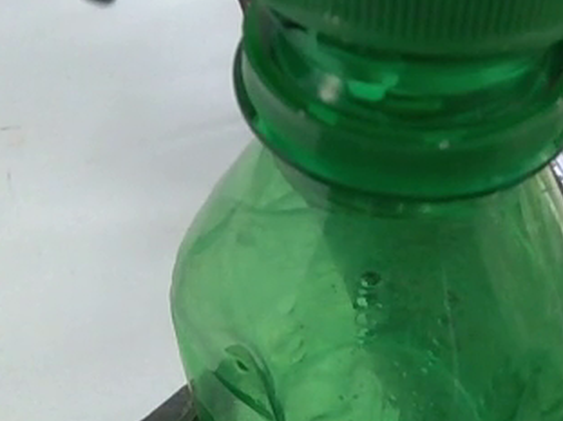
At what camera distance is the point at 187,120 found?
496 mm

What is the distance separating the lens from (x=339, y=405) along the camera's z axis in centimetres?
8.3

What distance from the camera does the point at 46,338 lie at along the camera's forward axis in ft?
1.341

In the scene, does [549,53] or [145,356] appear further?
[145,356]

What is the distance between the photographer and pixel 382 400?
0.082 m

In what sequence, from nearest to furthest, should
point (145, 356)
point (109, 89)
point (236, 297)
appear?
1. point (236, 297)
2. point (145, 356)
3. point (109, 89)

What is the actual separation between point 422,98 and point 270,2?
16 millimetres

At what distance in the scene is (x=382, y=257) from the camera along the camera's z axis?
7.8cm

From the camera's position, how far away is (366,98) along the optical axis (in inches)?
2.67

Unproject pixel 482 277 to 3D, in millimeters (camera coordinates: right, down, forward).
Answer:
(23, 8, 79)

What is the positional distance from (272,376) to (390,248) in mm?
23

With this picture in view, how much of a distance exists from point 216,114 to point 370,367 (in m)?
0.427

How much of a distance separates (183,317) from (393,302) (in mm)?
33

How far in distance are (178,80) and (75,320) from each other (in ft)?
0.624

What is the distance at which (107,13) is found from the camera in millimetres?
568

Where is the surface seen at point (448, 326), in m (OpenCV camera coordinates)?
(0.019, 0.013, 0.080)

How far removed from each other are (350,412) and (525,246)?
2.9cm

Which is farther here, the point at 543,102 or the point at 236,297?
the point at 236,297

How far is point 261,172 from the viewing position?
88mm

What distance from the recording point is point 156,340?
40.0 cm

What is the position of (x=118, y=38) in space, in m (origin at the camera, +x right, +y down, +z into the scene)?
(-0.115, -0.122, 0.550)

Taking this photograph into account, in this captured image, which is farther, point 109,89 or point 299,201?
point 109,89

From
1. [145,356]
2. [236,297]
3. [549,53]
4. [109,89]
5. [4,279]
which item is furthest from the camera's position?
[109,89]
